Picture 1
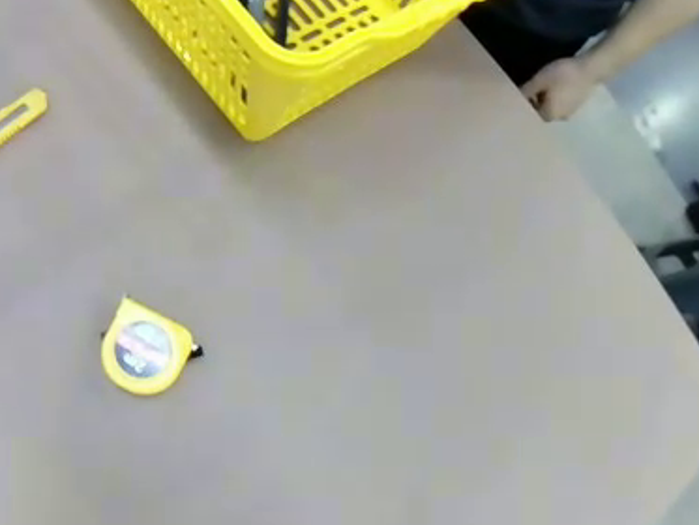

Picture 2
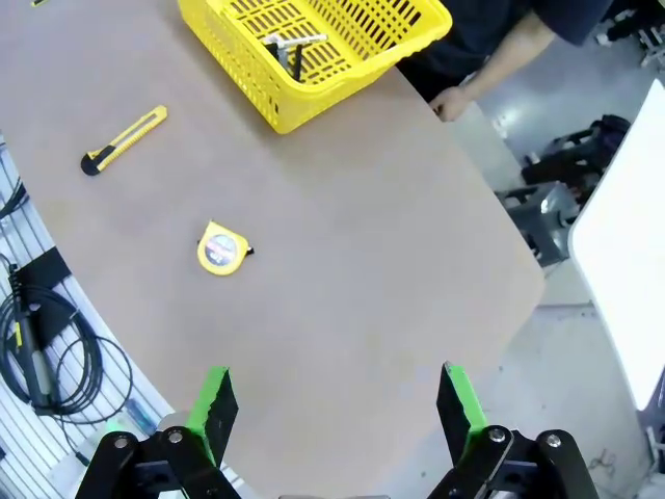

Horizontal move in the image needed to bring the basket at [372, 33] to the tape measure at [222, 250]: left.
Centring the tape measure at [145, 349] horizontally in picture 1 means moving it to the right.
